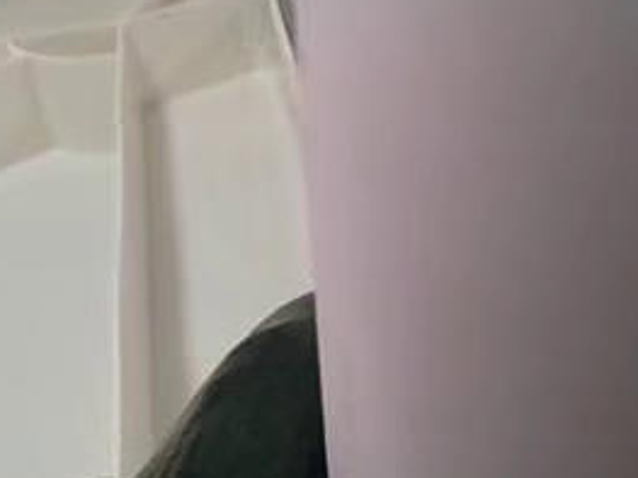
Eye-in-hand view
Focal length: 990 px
Estimate how far from the lens point (x=64, y=52) is. [centimetres]
About 32.2 centimeters from the camera.
How far is point (x=105, y=74) from me, looking through this camera? [centimetres]
Its depth is about 31.8 centimeters.
How far do you reckon point (x=185, y=124) is from point (x=219, y=49)? [centimetres]
Straight line: 3.8 centimeters.
What's the 3D distance point (x=61, y=32) to point (x=64, y=52)? [centimetres]
That's roughly 0.6 centimeters.
Check which of point (x=207, y=423) and point (x=61, y=32) is farther from the camera.
Point (x=61, y=32) is the more distant one.
